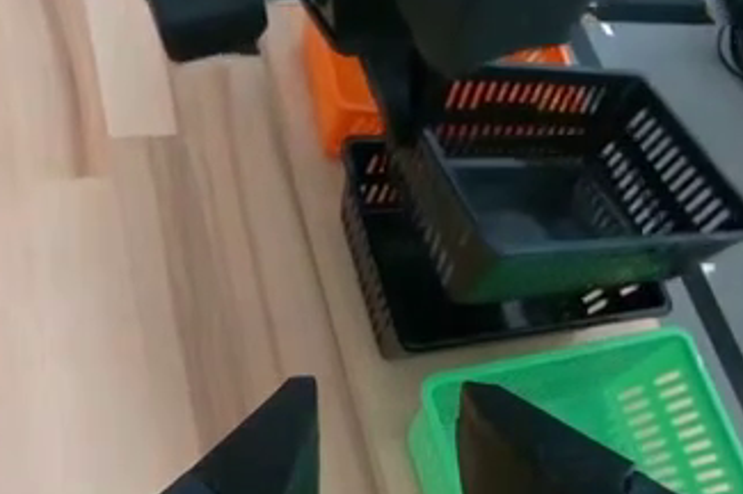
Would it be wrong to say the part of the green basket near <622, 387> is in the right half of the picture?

No

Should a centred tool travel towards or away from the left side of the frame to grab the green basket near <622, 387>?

Away from

